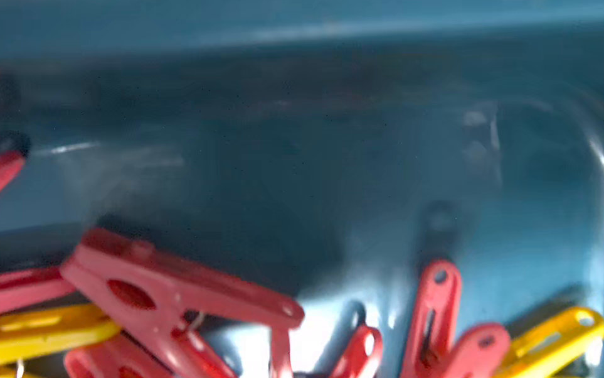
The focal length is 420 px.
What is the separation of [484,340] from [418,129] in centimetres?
5.3

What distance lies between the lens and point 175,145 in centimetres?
10.4

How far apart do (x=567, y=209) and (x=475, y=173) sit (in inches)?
1.42

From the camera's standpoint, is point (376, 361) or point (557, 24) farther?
point (376, 361)

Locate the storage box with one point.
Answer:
(327, 0)

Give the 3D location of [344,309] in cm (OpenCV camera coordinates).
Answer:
(1.3, 3.2, 12.2)

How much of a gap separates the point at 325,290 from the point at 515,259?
0.061 m

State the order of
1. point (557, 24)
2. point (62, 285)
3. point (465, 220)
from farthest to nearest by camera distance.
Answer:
point (465, 220), point (62, 285), point (557, 24)

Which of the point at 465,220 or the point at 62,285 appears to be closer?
the point at 62,285

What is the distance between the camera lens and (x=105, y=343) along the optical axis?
103 millimetres

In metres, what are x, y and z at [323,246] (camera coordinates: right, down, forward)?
(0.006, 0.015, 0.117)

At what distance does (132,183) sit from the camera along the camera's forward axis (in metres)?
0.105

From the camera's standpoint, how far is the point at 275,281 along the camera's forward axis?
117mm

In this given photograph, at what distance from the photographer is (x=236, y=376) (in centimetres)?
12.1

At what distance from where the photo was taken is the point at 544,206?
0.126 m

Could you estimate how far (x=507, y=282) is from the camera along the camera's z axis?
0.130m

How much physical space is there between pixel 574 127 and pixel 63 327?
0.145m

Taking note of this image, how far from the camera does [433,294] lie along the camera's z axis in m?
0.125
